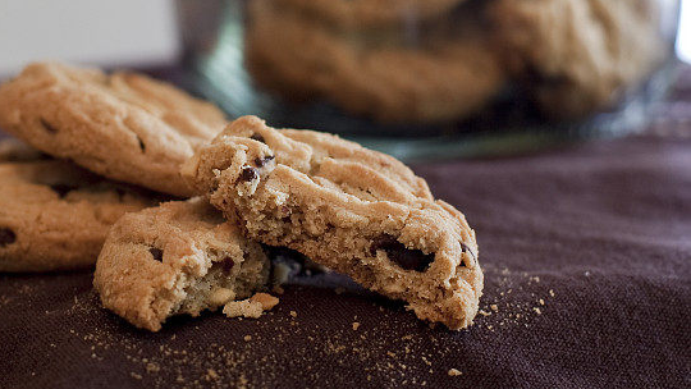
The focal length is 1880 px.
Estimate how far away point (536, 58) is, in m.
0.42
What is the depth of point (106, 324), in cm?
34.1
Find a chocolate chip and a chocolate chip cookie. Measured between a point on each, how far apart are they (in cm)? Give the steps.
Chocolate chip: at (402, 254), depth ≈ 33.9 cm
Chocolate chip cookie: at (346, 214), depth ≈ 33.8 cm
Difference in the image plane ≈ 1.3 cm
Depth difference = 33.9 − 33.8 = 0.1 cm
Distance = √(difference in the image plane² + depth difference²) = √(1.3² + 0.1²) = 1.3 cm
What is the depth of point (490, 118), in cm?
43.7
